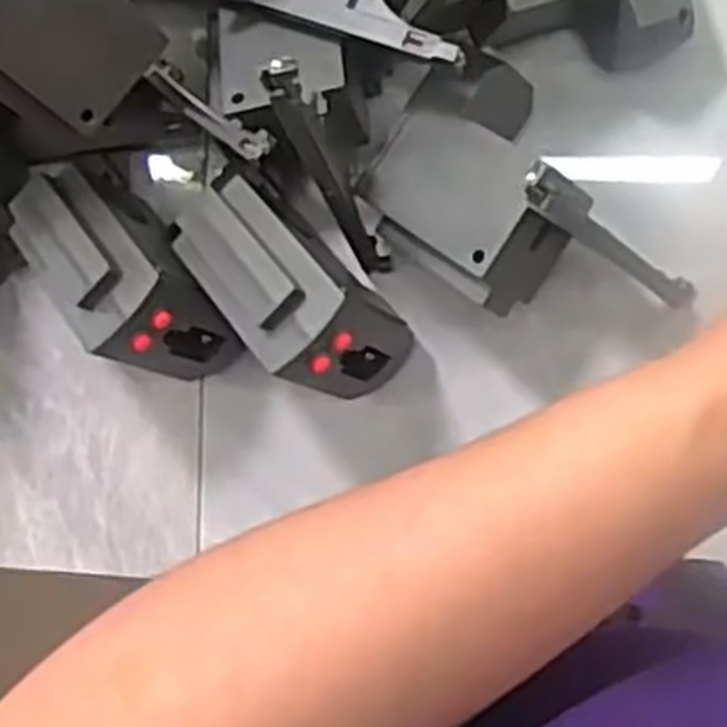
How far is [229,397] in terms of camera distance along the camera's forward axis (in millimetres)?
491

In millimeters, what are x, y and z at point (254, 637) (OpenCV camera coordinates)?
(-25, 61, 258)

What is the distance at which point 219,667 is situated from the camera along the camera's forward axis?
257 millimetres

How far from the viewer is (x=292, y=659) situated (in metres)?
0.26

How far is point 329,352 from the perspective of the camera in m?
0.41

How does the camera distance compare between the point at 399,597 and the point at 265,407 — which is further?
the point at 265,407

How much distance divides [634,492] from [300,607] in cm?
8.0

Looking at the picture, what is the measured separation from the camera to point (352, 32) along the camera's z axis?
0.40 metres

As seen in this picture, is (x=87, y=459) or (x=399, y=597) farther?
(x=87, y=459)

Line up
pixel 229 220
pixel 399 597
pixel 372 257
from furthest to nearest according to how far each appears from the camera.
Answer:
pixel 372 257 > pixel 229 220 > pixel 399 597

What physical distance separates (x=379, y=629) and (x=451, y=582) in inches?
0.77

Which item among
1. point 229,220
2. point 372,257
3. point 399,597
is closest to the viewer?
point 399,597

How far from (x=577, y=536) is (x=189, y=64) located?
30.9cm

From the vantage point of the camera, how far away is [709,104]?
0.44 meters

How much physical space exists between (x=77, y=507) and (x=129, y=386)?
0.06m

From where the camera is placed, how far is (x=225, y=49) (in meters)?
0.42

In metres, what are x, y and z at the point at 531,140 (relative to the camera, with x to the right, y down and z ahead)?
(0.070, -0.093, 0.455)

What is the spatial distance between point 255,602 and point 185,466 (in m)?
0.24

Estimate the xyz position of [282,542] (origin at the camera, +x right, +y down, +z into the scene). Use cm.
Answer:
(-1.9, 4.2, 27.1)

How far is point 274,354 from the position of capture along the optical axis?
1.335 feet

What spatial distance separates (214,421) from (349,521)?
0.775ft

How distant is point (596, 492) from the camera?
25.2 cm
